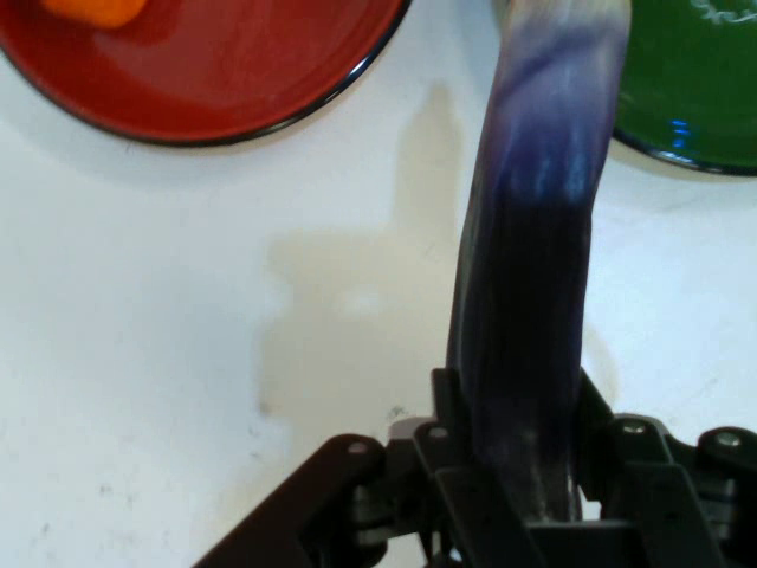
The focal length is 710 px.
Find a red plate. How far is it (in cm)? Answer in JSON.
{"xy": [237, 83], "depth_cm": 38.4}
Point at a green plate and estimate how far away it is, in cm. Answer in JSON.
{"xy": [697, 96], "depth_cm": 35.3}
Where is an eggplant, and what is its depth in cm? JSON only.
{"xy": [539, 285], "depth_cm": 16.0}
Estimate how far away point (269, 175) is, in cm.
38.5
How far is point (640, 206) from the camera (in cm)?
36.5
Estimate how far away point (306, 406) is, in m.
0.380
